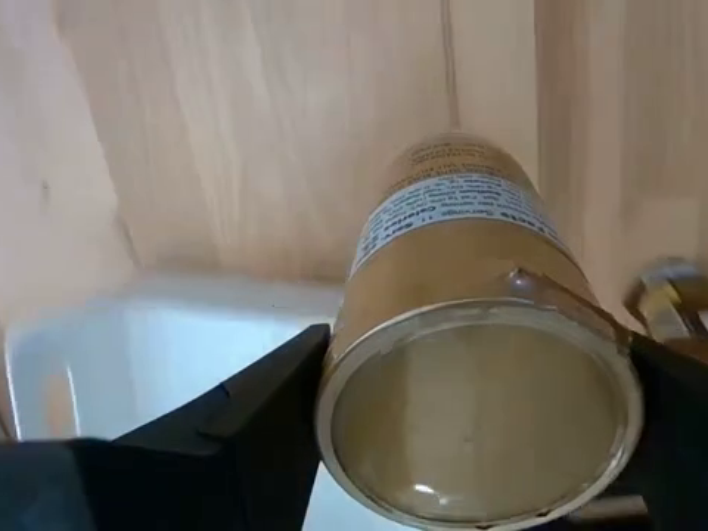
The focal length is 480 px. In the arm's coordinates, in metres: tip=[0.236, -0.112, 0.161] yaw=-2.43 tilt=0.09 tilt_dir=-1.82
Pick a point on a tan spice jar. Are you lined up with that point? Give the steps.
Tan spice jar: at (477, 354)
Spot straight below the gripper: (463, 353)
Error right in the picture ≈ -0.002 m
Error up in the picture ≈ 0.013 m
Picture right, in the arm's axes = (cos(yaw), sin(yaw)) = (cos(-2.43), sin(-2.43)) = (-0.757, -0.653)
Picture up, in the arm's axes = (-sin(yaw), cos(yaw)) = (0.653, -0.757)
Move = error right × picture right + error up × picture up = -0.002 × (-0.757, -0.653) + 0.013 × (0.653, -0.757) = (0.010, -0.009) m
New position = tip + move = (0.236, -0.112) + (0.010, -0.009) = (0.246, -0.121) m
Distance to move = √(0.010² + (-0.009)²) = 0.013 m
Lined up (within 0.02 m)? 0.013 < 0.02, so yes
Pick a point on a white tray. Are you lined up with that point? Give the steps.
White tray: at (165, 347)
Spot straight below the gripper: (463, 353)
Error right in the picture ≈ -0.153 m
Error up in the picture ≈ -0.079 m
Picture right, in the arm's axes = (cos(yaw), sin(yaw)) = (cos(-2.43), sin(-2.43)) = (-0.757, -0.653)
Picture up, in the arm's axes = (-sin(yaw), cos(yaw)) = (0.653, -0.757)
Move = error right × picture right + error up × picture up = -0.153 × (-0.757, -0.653) + (-0.079) × (0.653, -0.757) = (0.064, 0.160) m
New position = tip + move = (0.236, -0.112) + (0.064, 0.160) = (0.300, 0.048) m
Distance to move = √(0.064² + 0.160²) = 0.172 m
Lined up (within 0.02 m)? 0.172 ≥ 0.02, so no
